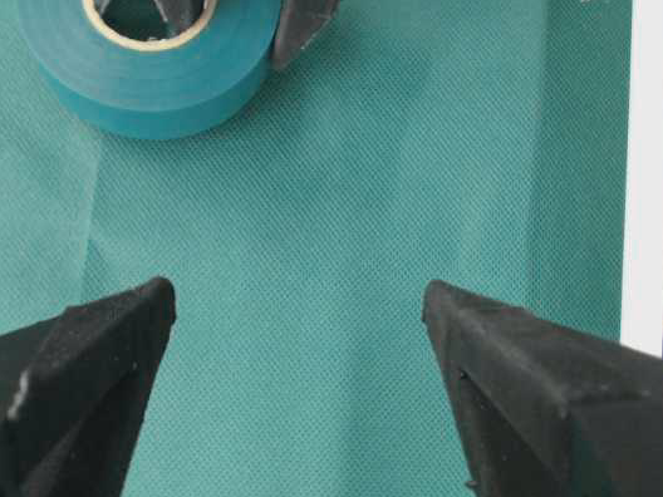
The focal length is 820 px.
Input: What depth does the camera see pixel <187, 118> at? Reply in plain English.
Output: It's roughly 22.2 cm from the lens.
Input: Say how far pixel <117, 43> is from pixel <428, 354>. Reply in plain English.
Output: It comes to 12.4 cm.
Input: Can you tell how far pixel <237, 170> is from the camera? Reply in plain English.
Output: 24.5 cm.
